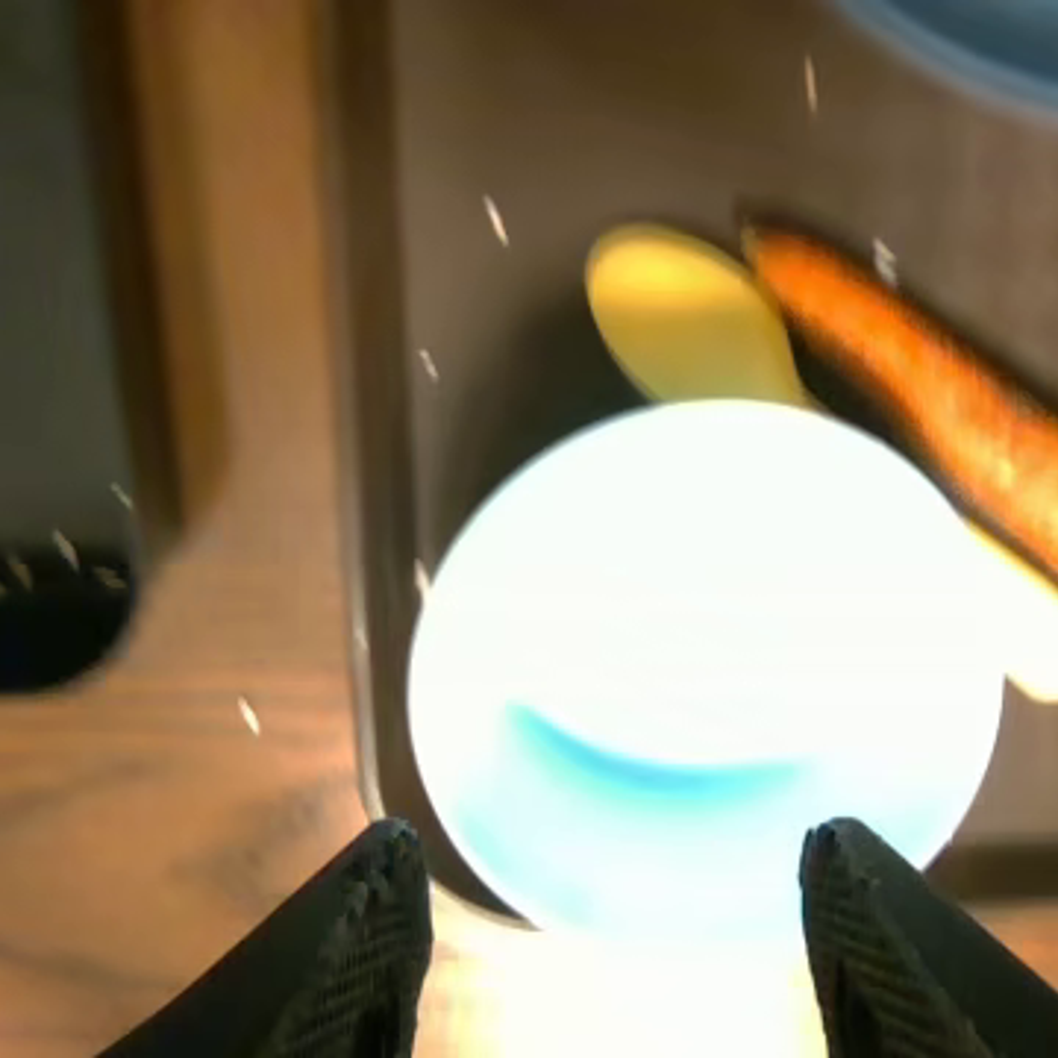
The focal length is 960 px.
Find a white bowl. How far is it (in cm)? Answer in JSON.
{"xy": [706, 671], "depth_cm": 23.9}
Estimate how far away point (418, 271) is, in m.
0.211
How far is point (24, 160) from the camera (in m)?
0.200
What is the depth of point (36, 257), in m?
0.204
